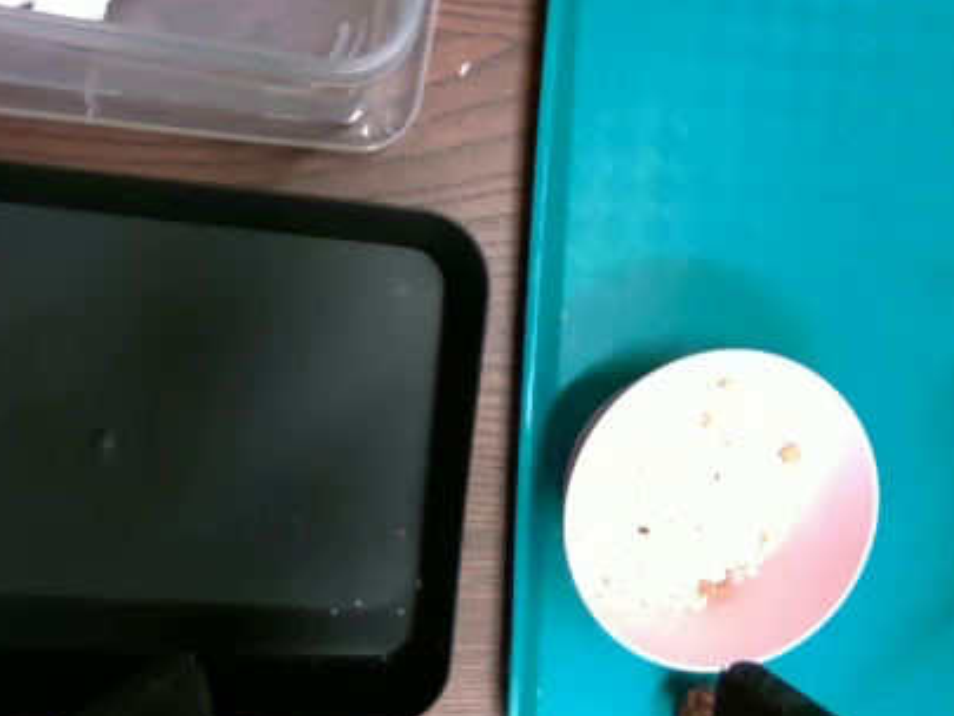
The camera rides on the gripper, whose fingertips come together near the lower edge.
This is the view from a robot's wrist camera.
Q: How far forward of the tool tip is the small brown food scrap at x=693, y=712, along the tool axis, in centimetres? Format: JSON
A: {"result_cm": 16.4}
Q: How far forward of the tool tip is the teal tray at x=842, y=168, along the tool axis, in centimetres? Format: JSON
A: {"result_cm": 25.7}
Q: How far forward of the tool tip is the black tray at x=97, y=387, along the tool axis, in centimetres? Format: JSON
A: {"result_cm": 18.8}
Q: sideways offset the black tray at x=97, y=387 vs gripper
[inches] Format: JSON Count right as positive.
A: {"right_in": -5.3}
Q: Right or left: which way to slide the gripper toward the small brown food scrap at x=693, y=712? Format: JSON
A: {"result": "right"}
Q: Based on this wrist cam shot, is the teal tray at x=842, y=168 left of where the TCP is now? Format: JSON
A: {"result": false}
